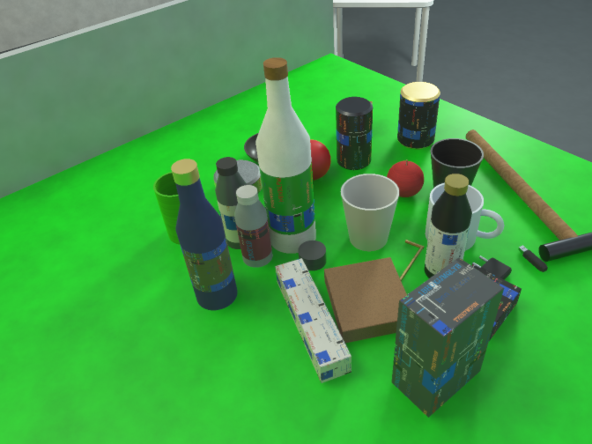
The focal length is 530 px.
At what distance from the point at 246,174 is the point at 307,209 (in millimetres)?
195

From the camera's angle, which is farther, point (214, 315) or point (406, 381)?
point (214, 315)

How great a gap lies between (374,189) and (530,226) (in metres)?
0.265

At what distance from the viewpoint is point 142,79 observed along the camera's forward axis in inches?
42.07

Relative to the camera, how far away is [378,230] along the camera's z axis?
0.792 metres

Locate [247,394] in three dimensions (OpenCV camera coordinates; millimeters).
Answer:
(-59, 213, 660)

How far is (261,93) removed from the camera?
1237 millimetres

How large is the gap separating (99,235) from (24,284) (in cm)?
13.4

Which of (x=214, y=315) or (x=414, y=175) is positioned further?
(x=414, y=175)

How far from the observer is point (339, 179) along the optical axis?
38.32 inches

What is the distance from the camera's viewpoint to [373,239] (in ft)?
2.644

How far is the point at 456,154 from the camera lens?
0.921 meters

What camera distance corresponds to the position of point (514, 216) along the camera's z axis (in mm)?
866

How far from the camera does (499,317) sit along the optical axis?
0.676 m

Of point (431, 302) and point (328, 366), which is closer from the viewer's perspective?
point (431, 302)

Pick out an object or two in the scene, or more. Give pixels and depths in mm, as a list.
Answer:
- hammer [543,210]: 838 mm
- box [365,298]: 724 mm
- can [354,132]: 931 mm
- bottle [203,240]: 674 mm

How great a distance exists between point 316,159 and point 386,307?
0.326 metres

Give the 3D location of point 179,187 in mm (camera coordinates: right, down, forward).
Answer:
(-139, -41, 638)
